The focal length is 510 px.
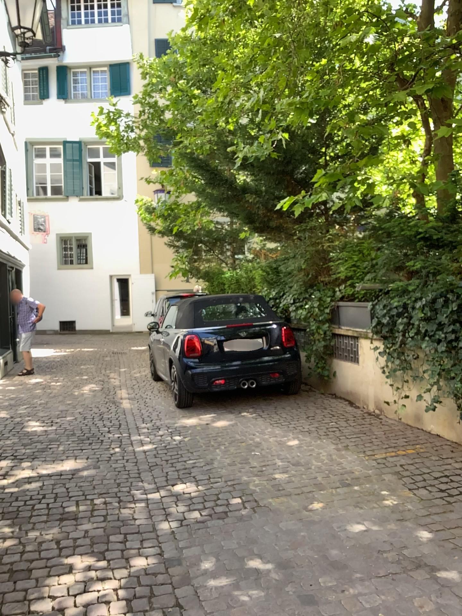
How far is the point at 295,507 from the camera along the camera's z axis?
11.0 feet

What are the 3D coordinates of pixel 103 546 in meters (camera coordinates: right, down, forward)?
(-0.73, 1.36, 2.90)

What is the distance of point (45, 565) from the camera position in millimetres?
2695

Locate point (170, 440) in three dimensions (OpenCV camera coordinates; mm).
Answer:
(-588, 1291, 4941)

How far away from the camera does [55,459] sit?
447cm

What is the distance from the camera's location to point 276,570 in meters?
2.60

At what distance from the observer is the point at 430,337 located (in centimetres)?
454

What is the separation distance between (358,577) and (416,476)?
4.86 ft

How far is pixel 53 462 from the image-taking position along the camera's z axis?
14.5 ft

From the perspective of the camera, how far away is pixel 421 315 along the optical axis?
4570mm

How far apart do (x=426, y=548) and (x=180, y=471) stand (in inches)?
78.4

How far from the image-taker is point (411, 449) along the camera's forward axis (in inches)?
172

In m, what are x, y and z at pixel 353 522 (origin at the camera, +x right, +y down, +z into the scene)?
(0.73, 1.30, 3.09)

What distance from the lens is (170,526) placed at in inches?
124
